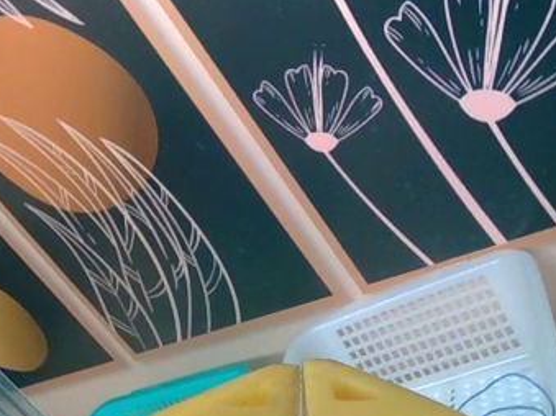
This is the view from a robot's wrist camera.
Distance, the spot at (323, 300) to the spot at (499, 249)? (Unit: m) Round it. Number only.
0.20
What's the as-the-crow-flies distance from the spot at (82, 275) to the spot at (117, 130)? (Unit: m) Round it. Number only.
0.23
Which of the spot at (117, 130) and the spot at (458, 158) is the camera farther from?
spot at (117, 130)
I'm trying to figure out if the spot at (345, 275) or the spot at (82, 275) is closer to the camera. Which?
spot at (345, 275)
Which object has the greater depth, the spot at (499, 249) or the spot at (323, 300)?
spot at (323, 300)
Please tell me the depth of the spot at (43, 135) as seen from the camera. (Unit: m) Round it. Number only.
0.68
